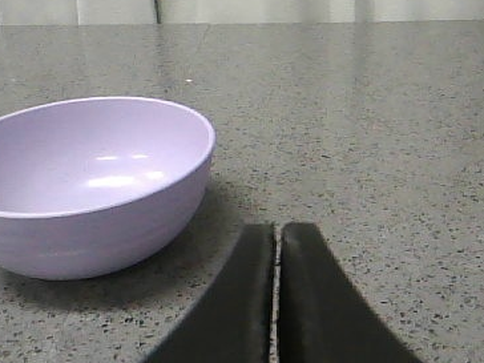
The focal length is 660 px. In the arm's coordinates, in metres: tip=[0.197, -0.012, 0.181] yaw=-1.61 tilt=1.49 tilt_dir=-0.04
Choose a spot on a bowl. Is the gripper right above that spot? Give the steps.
Bowl: at (75, 184)
Spot straight below the gripper: below the image
Gap right in the image: about -0.115 m
Gap up in the image: about 0.225 m
Image right, in the arm's axes = (cos(yaw), sin(yaw)) = (cos(-1.61), sin(-1.61)) = (-0.039, -0.999)
Image up, in the arm's axes = (-sin(yaw), cos(yaw)) = (0.999, -0.039)
Move = gap right * image right + gap up * image up = -0.115 * (-0.039, -0.999) + 0.225 * (0.999, -0.039) = (0.229, 0.106) m
New position = tip + move = (0.197, -0.012) + (0.229, 0.106) = (0.426, 0.094) m
Length of the move = sqrt(0.229^2 + 0.106^2) = 0.252 m
Lined up (within 0.02 m)? 0.252 >= 0.02, so no
